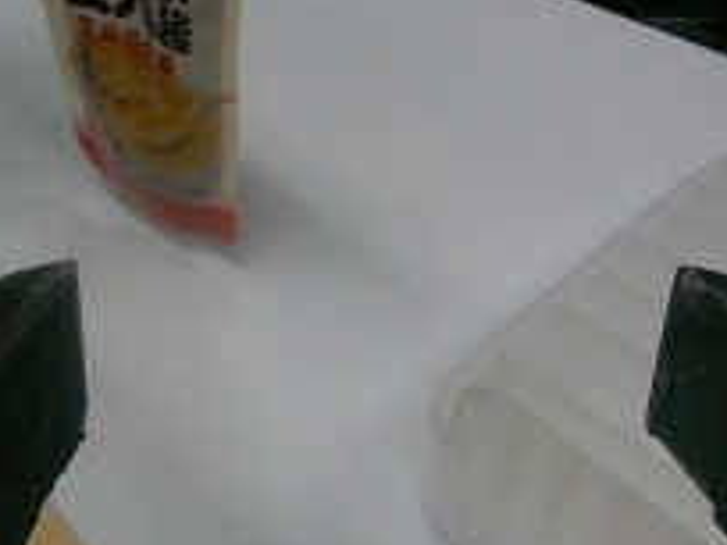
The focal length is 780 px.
Prompt: Going by depth from the camera, is point column 30, row 393 the nearer one relative to the sauce pouch at column 144, row 44?
A: Yes
B: No
Response: A: Yes

Prompt: Taking point column 147, row 90 as the reference, how far behind it is point column 343, row 176 in depth?
A: 0.119 m
B: 0.055 m
Response: A: 0.119 m

Prompt: How far does the camera sit from point column 504, row 468?
A: 0.114 m
B: 0.205 m
Response: B: 0.205 m

